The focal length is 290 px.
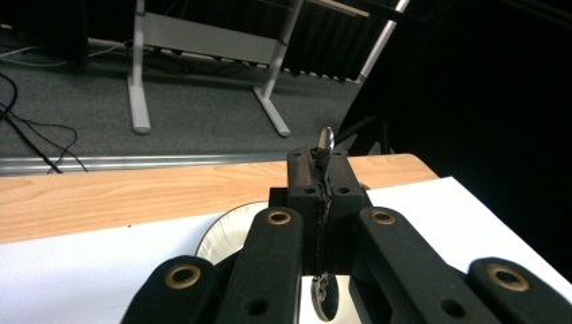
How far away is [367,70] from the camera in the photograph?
277.3 centimetres

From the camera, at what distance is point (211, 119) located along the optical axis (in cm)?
157.4

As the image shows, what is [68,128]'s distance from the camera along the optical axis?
119.2cm

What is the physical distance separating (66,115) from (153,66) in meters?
0.672

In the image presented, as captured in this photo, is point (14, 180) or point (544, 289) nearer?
point (544, 289)

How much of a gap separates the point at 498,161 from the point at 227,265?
1151 millimetres

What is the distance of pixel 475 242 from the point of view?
1.522ft

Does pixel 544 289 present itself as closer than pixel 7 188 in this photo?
Yes

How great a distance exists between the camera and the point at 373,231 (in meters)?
0.068

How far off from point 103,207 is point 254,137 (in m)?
1.297

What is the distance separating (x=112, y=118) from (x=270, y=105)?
860 millimetres

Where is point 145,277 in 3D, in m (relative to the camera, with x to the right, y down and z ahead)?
(-0.122, 0.099, 0.252)

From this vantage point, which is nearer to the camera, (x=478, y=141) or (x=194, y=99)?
(x=478, y=141)

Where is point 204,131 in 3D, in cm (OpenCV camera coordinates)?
(-41.2, -15.5, 147.6)

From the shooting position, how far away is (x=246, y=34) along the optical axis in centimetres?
163.2

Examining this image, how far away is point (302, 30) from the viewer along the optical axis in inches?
86.28

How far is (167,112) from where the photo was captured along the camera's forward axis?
149.3 cm

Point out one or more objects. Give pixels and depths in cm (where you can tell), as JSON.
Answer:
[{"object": "saucer", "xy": [223, 234], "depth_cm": 28.5}, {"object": "spoon", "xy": [324, 139]}]
